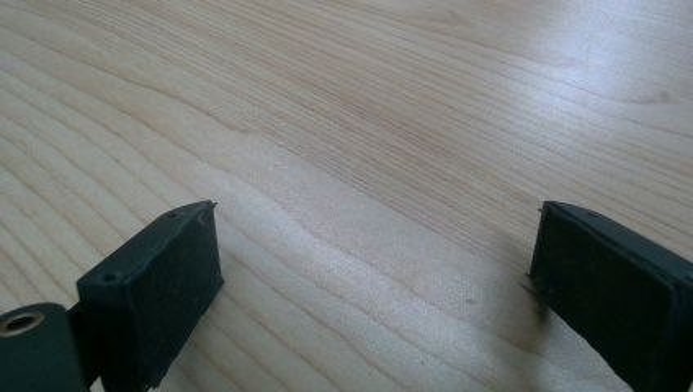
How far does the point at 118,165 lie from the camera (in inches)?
4.54

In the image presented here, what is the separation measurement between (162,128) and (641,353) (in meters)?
0.14

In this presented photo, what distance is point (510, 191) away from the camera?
0.362ft

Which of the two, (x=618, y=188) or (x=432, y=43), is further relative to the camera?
(x=432, y=43)

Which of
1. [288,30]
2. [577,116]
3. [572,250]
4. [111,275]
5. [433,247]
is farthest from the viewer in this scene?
[288,30]

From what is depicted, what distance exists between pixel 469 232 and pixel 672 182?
0.07 metres

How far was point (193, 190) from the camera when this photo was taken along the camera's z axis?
0.364 feet

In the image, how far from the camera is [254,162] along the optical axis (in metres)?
0.12

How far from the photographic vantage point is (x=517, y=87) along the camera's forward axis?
5.16 inches

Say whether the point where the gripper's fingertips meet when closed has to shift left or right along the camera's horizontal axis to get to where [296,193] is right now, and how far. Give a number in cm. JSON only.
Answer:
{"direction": "left", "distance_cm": 2.4}

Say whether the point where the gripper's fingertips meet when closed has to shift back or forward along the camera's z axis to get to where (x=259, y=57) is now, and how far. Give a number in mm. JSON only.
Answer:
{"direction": "forward", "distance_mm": 26}

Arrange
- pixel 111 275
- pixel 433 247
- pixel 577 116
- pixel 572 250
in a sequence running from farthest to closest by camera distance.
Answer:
pixel 577 116 > pixel 433 247 > pixel 572 250 > pixel 111 275

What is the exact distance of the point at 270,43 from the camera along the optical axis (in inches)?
5.60

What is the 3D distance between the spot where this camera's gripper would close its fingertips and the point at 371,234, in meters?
0.01

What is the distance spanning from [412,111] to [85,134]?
11.4 centimetres

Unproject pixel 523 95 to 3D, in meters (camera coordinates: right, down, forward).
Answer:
(0.065, -0.037, 0.129)

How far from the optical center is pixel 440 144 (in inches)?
4.69

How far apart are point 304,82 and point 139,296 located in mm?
97

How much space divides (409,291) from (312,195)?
40 mm

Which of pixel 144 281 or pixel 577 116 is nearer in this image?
pixel 144 281

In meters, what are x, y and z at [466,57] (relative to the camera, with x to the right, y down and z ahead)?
(0.047, -0.054, 0.139)

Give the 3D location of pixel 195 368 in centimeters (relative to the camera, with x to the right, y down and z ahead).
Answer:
(-3.7, 4.3, 8.7)

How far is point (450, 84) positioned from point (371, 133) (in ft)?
0.12

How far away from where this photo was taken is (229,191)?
11.0 cm

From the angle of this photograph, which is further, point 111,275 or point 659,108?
point 659,108

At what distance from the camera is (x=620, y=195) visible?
4.33 inches

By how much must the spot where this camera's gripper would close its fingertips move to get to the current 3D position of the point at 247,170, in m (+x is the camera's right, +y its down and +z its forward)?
(-0.040, -0.015, 0.002)
